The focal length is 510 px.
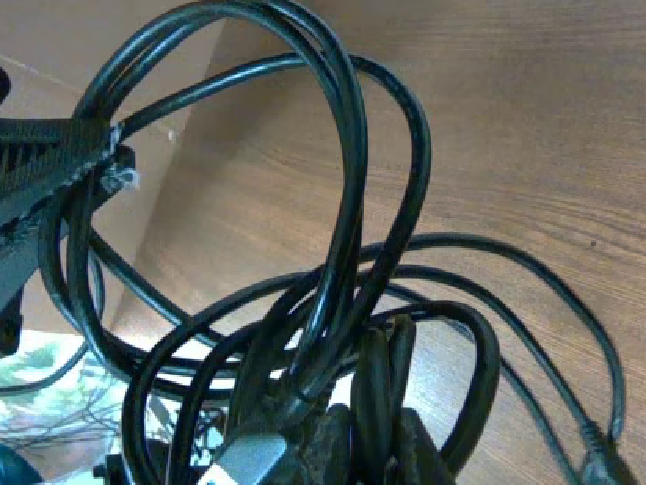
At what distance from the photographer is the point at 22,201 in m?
0.170

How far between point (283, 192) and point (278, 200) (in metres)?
0.013

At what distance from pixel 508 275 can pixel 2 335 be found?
13.40 inches

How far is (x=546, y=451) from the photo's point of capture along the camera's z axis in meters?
0.349

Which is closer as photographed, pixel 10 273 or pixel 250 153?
pixel 10 273

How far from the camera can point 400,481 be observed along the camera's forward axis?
0.214 ft

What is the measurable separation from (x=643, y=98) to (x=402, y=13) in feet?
1.066

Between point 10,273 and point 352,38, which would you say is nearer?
point 10,273

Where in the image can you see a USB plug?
(237, 470)

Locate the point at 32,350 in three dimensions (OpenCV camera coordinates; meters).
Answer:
(-1.300, 0.489, 2.445)

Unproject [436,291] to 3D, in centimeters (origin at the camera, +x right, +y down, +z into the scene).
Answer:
(10.4, 4.4, 45.6)

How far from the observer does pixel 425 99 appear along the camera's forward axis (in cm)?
53.2

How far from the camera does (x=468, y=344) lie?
1.377 feet

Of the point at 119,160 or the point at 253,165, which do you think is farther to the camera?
the point at 253,165

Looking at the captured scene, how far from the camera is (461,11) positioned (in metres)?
0.525

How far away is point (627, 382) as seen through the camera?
0.319 meters

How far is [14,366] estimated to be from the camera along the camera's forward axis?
2.417m

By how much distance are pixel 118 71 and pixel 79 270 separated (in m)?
0.070
